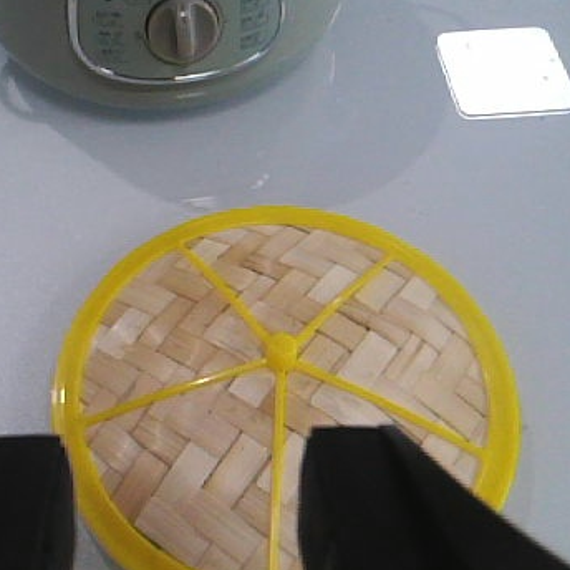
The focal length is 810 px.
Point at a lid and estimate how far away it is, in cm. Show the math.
Location: (252, 328)
Edges: (93, 530), (457, 283)
Size in the image = sqrt((457 - 93)^2 + (530 - 283)^2) = 440 px
Actual size ≈ 22.0 cm
Distance from the camera = focal length * actual size / size in the image = 810 * 22.0 / 440 = 40.5 cm
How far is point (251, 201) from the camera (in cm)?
49.0
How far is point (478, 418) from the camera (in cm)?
37.8
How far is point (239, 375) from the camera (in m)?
0.378
